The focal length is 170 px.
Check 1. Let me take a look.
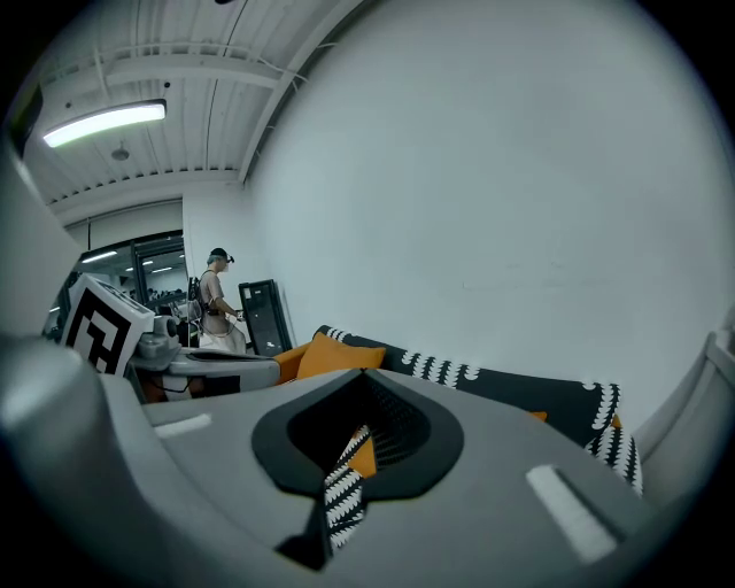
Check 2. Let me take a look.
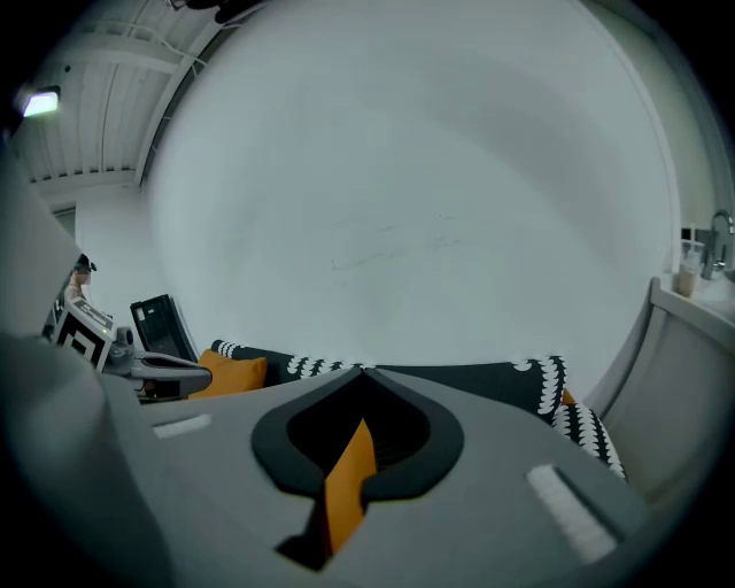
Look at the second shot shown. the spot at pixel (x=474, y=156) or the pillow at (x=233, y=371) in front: The spot at pixel (x=474, y=156)
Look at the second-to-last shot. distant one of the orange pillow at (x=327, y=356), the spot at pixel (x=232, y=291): The spot at pixel (x=232, y=291)
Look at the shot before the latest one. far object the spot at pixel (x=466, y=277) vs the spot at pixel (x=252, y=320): The spot at pixel (x=252, y=320)
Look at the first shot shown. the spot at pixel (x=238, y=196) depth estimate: 2.2 m
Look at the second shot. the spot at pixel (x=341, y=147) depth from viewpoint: 0.3 m
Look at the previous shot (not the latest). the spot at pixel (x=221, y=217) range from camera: 2.1 m
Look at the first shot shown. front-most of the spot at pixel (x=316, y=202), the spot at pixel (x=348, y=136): The spot at pixel (x=348, y=136)
